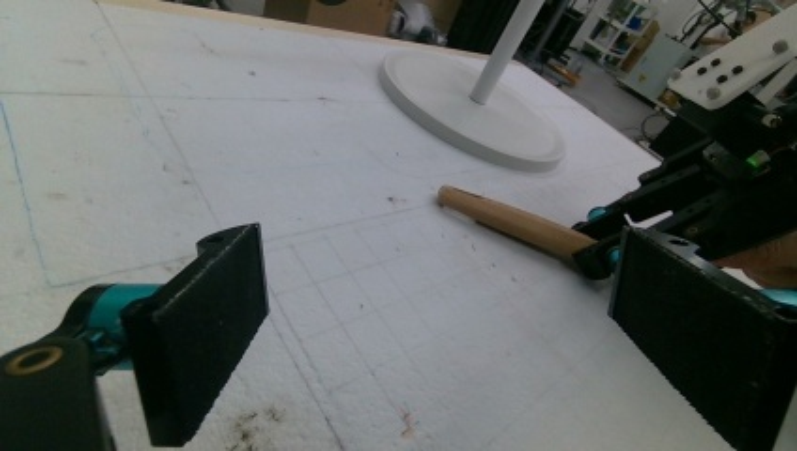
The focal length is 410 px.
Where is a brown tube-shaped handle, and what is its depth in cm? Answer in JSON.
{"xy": [514, 220], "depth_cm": 27.4}
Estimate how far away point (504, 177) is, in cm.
34.6
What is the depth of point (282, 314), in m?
0.17
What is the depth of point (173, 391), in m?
0.06
